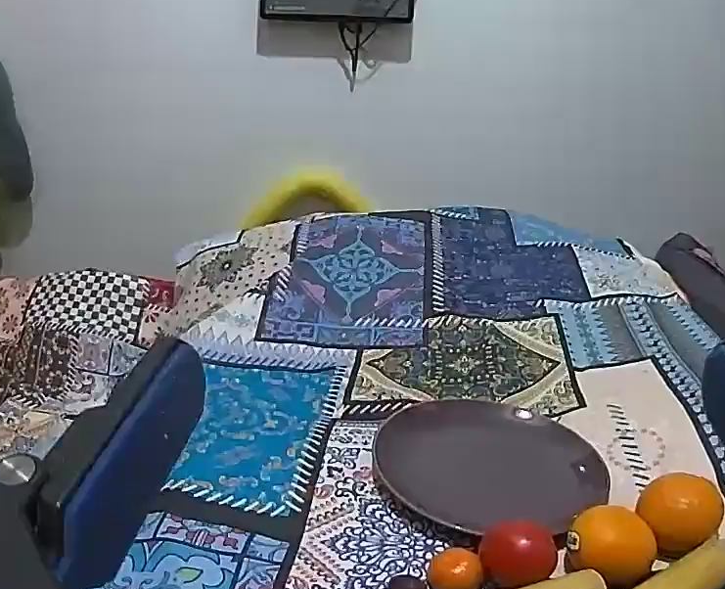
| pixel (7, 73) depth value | 146.8 cm |
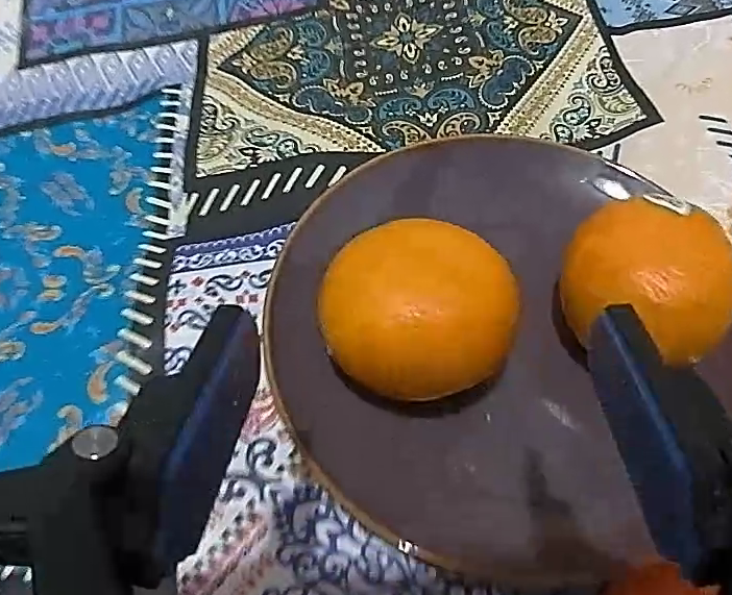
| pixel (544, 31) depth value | 33.6 cm |
